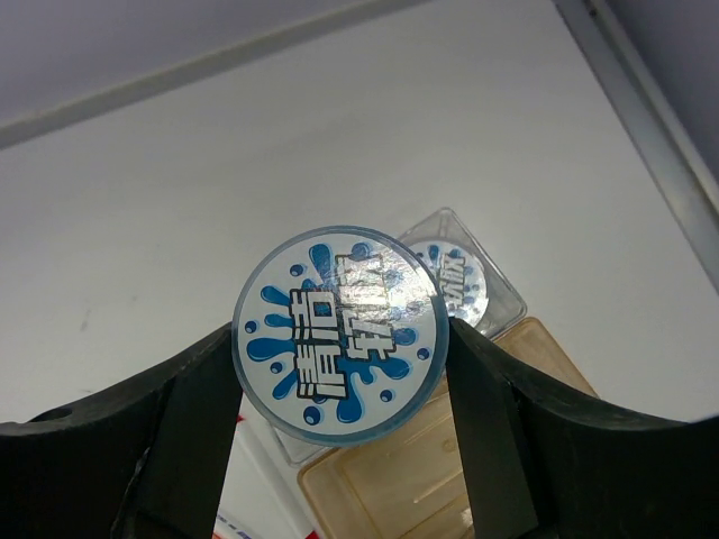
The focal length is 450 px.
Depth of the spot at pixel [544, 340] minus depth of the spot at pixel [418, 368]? Around 0.128 m, I think.
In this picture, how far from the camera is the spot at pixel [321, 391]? It's 0.119 m away.
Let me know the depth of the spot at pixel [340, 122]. About 0.377 m from the camera.
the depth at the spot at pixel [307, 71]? Estimated at 0.398 m.
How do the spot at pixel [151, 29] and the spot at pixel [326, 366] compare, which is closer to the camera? The spot at pixel [326, 366] is nearer.
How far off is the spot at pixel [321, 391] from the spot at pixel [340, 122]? I'd say 0.304 m.
